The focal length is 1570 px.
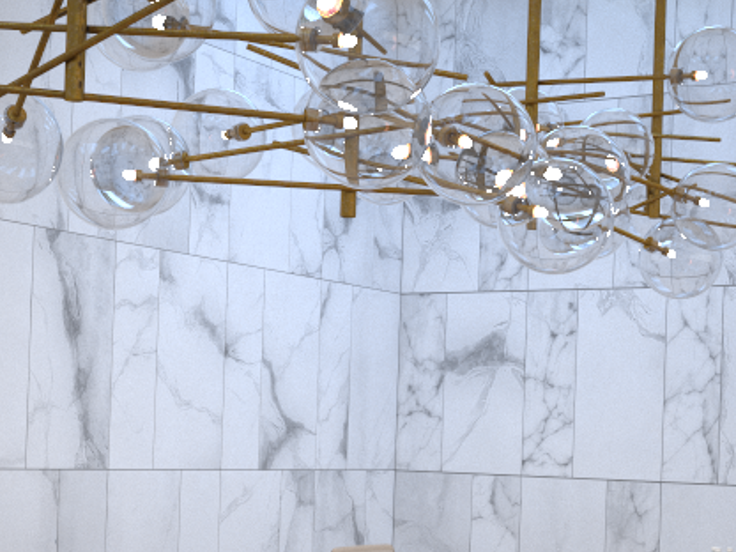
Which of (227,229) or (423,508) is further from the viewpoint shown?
(423,508)

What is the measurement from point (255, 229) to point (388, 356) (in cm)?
174

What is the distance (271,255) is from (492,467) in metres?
2.17

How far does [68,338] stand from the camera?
830cm

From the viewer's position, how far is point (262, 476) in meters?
9.70

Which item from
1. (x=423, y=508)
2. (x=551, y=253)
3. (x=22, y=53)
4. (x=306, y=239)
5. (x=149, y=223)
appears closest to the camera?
(x=551, y=253)

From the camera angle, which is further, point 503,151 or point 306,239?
point 306,239

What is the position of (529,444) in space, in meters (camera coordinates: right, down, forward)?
(1.09, 1.14, 10.48)

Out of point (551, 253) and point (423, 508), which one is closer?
point (551, 253)

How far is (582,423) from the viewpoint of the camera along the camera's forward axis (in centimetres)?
1029

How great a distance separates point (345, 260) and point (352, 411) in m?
1.01

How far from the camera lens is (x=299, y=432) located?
10057mm

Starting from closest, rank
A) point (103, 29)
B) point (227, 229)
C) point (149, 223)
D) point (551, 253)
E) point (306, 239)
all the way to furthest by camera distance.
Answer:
point (103, 29) → point (551, 253) → point (149, 223) → point (227, 229) → point (306, 239)

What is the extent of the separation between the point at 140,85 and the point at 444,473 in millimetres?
3580

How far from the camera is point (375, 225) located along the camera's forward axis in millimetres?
10901

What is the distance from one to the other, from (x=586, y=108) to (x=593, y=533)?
9.21 ft

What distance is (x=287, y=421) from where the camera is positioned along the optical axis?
9944 millimetres

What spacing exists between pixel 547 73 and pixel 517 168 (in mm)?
7260

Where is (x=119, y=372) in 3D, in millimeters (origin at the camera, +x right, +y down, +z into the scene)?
(-1367, 532, 8626)

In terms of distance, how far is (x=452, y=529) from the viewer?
10.7m

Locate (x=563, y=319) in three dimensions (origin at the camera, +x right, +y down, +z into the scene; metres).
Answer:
(1.30, 0.29, 10.45)

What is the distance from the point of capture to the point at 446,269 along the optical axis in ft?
36.0

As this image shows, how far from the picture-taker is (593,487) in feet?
33.5
